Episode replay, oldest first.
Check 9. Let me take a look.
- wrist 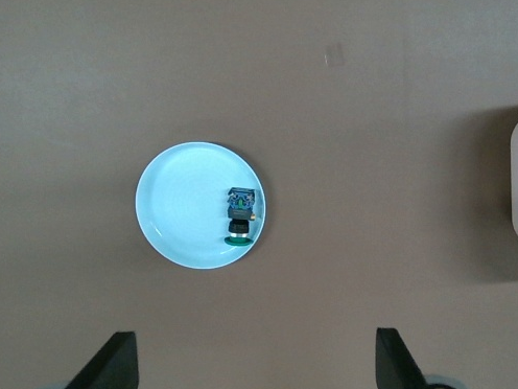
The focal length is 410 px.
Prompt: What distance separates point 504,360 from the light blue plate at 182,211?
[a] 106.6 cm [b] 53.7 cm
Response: b

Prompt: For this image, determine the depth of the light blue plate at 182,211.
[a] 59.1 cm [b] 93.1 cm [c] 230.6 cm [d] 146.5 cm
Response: a

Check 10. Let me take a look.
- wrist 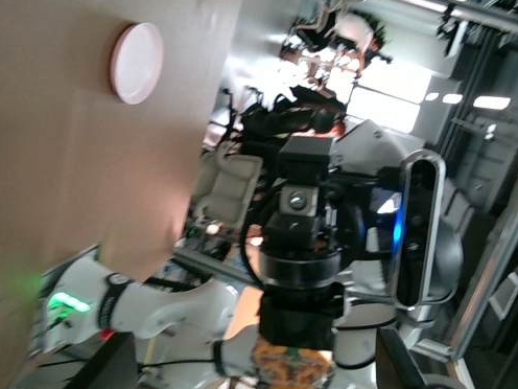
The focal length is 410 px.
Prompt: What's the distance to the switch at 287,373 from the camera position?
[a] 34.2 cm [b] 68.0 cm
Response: a

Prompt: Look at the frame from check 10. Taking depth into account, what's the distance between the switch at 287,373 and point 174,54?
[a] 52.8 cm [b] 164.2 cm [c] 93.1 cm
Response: c

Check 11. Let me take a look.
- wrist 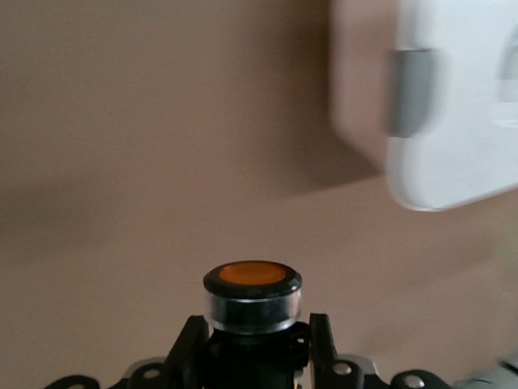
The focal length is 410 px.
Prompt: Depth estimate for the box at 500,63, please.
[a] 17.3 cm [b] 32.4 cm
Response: b

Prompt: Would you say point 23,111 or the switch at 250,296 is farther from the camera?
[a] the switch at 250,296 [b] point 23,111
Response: b

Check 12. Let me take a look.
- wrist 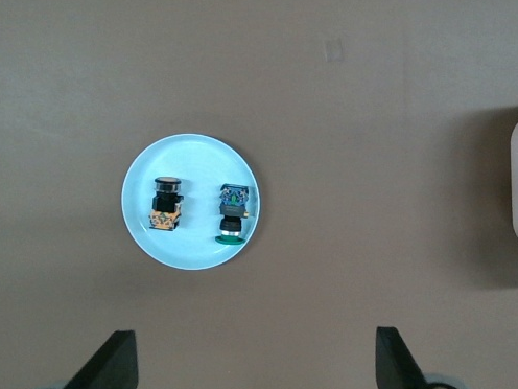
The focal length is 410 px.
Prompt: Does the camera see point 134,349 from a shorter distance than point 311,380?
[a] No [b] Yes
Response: b

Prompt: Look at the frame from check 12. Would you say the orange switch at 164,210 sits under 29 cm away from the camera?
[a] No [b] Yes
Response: a

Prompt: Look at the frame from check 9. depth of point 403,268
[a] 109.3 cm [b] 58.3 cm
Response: b

